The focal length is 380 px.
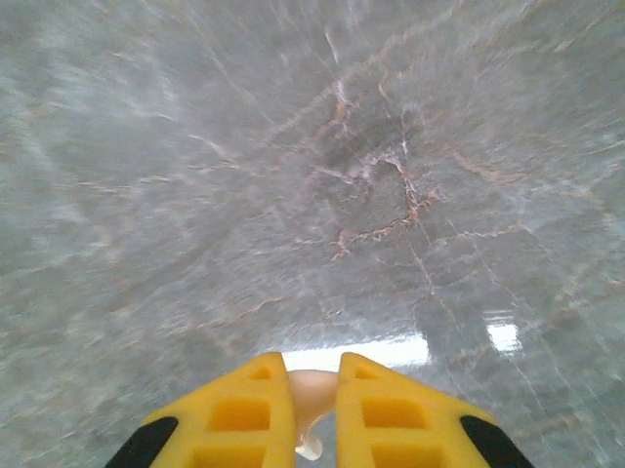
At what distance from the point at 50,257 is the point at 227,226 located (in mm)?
92

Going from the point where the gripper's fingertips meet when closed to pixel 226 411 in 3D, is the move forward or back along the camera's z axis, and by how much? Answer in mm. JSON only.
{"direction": "back", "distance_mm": 23}

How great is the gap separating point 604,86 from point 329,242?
0.112 metres

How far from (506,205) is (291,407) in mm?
116

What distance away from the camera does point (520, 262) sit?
149mm

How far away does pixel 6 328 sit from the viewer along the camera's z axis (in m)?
0.196

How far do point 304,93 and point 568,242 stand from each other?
0.116 meters

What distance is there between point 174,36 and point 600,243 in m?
0.180

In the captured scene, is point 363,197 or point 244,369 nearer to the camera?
point 244,369

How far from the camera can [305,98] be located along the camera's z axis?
5.69 inches

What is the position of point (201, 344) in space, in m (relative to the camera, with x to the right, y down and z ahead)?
(-0.055, 0.054, 0.181)

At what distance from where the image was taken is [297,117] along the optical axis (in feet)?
0.482

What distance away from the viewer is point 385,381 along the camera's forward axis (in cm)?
7.5

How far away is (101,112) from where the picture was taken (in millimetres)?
158

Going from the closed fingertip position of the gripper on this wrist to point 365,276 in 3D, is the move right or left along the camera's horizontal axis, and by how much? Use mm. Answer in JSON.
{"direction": "right", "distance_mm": 20}

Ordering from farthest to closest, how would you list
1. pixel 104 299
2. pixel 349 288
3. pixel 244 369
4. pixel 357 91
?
pixel 104 299, pixel 349 288, pixel 357 91, pixel 244 369

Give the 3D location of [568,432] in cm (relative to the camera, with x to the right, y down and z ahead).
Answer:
(11.0, 8.8, 16.5)

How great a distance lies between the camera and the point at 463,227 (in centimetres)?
14.9

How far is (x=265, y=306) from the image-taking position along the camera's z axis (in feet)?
0.559

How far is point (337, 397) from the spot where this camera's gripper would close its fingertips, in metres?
0.024

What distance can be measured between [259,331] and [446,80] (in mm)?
129

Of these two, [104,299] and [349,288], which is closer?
[349,288]

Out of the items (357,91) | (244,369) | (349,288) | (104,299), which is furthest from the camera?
(104,299)

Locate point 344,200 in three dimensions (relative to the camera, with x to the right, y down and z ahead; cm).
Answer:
(1.1, -1.2, 15.3)

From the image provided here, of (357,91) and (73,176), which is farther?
(73,176)

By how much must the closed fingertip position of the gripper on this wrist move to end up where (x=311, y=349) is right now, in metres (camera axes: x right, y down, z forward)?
(-0.003, 0.019, 0.080)

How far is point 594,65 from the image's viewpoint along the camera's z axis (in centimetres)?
12.8
